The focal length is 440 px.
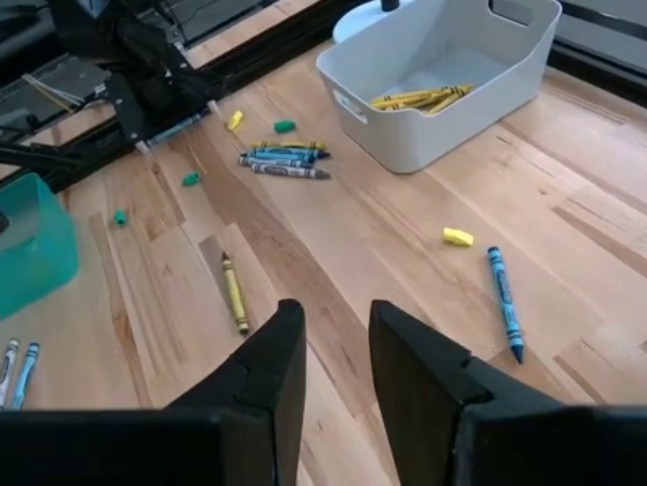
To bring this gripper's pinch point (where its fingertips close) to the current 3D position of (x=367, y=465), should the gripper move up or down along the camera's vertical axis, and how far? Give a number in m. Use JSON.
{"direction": "down", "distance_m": 0.124}

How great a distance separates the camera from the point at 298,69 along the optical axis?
582mm

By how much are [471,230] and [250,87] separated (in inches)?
14.61

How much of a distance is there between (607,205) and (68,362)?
478 millimetres

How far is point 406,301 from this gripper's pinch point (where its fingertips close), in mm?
243

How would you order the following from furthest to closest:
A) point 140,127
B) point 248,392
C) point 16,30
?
point 16,30, point 140,127, point 248,392

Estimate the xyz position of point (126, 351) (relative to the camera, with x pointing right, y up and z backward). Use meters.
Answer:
(-0.176, -0.097, -0.379)

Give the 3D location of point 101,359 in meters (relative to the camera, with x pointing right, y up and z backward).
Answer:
(-0.199, -0.104, -0.379)

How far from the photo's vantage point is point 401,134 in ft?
1.238

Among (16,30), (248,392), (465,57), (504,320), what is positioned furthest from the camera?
(16,30)

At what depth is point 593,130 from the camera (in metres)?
0.399

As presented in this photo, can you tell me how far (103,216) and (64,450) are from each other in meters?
0.528

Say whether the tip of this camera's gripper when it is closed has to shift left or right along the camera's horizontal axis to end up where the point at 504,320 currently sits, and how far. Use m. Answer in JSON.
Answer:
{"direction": "right", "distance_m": 0.122}

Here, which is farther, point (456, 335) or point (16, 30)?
point (16, 30)

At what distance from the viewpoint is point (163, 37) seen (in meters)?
0.520

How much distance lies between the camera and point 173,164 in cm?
52.6

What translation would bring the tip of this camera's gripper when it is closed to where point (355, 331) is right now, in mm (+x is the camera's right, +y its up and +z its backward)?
(19, -50, -229)

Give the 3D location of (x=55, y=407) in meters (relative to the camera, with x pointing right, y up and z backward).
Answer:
(-0.230, -0.141, -0.361)

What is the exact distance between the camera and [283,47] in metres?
0.600

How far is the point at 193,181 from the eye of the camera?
492 mm

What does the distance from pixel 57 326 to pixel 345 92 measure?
358 millimetres

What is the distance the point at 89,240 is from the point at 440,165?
0.387 metres

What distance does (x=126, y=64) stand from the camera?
1.654 feet

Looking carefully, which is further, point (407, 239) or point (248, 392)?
point (407, 239)

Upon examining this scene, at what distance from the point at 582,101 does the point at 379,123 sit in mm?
204

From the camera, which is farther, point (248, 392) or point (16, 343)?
point (16, 343)

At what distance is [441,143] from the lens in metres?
0.405
